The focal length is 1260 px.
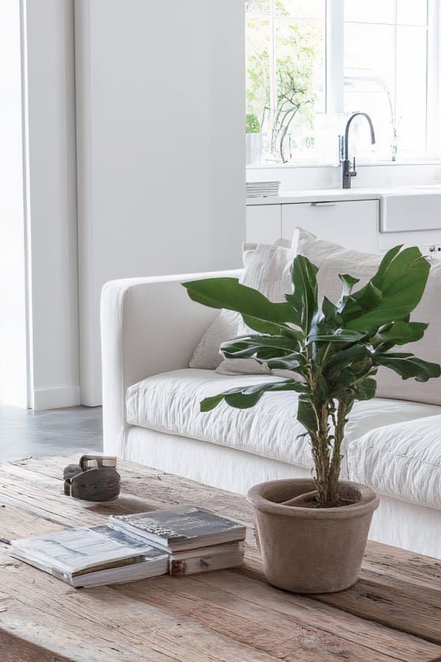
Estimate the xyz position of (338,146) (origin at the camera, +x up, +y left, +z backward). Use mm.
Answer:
(1118, -716, -7611)

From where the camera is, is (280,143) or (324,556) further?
(280,143)

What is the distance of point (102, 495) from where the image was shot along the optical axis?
263 cm

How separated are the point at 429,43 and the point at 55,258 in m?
3.60

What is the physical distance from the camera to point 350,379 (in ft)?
6.61

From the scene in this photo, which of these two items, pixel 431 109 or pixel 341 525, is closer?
pixel 341 525

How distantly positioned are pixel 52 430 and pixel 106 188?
1.13 metres

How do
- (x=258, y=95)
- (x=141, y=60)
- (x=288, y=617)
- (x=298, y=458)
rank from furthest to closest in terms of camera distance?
(x=258, y=95)
(x=141, y=60)
(x=298, y=458)
(x=288, y=617)

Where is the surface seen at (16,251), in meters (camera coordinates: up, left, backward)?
(0.35, 0.91, -5.64)

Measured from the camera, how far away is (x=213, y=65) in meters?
6.00

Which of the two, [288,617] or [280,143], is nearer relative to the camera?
[288,617]

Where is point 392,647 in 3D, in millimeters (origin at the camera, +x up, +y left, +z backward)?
(-459, -251, -1865)

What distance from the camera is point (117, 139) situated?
18.5 ft

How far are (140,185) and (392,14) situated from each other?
9.78 ft

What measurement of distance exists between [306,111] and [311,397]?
572 cm

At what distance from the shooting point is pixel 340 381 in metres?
2.02

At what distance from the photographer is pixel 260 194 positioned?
21.6 ft

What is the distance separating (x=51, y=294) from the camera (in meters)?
5.63

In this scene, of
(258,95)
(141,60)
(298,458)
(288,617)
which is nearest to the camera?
(288,617)

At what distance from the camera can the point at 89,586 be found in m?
2.14

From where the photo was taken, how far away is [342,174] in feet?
24.6

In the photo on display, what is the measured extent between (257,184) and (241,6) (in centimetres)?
95

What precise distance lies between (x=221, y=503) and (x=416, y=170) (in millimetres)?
5603
